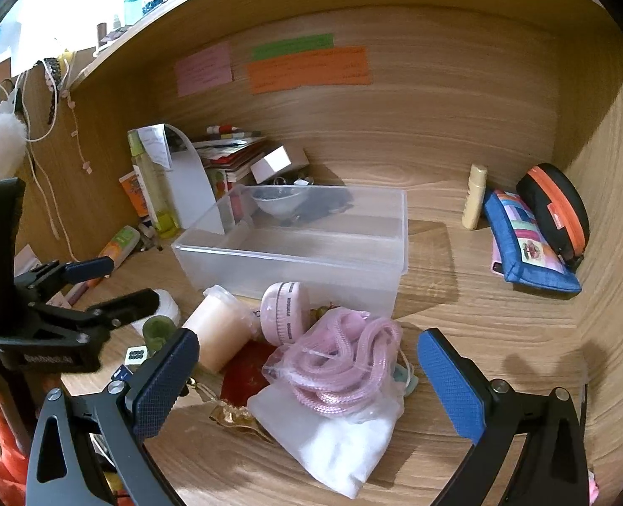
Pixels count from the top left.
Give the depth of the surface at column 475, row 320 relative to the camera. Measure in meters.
0.231 m

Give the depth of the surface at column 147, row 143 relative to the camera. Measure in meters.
0.332 m

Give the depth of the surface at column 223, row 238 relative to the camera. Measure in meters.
0.359 m

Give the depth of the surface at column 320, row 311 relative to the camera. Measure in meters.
0.255 m

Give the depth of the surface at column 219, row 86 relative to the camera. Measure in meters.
0.394 m

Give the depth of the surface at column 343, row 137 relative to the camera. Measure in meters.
0.393 m

